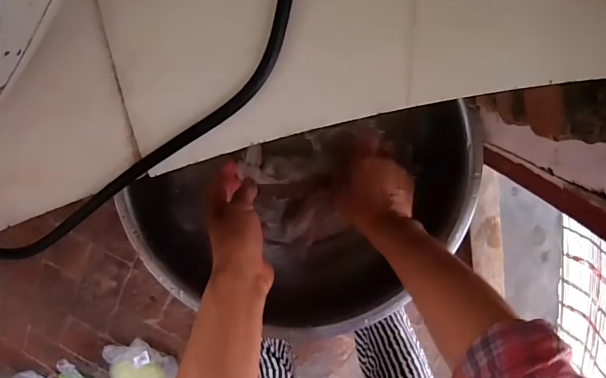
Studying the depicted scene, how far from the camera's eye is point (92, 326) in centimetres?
103.6

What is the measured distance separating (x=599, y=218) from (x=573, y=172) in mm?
69

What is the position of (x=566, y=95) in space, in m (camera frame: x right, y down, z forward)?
(0.165, -0.066, 0.235)

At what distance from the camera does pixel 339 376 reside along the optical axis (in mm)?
1116

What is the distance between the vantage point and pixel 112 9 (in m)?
0.169

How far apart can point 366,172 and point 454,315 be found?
176 millimetres

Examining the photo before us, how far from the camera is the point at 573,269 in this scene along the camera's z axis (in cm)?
102.7

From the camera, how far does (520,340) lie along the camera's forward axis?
24.5 cm

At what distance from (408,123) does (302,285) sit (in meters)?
0.223

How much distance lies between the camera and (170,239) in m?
0.483

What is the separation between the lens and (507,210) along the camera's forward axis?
95.3 centimetres

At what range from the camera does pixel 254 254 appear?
1.194ft

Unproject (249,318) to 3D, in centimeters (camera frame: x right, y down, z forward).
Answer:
(-4.3, 10.3, 33.5)

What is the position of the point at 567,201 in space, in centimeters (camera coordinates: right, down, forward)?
(31.9, 0.4, 45.7)

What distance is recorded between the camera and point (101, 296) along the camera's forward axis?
1.014 metres
